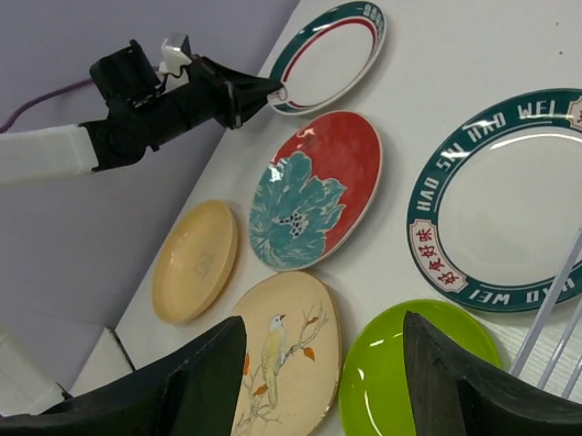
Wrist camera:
Looking at the image, the bird plate at <287, 312> is positioned relative to the green plate at <375, 403> in this vertical direction: up.
For the bird plate at <287, 312> to get to the green plate at <375, 403>, it must be dragged across the image to the right.
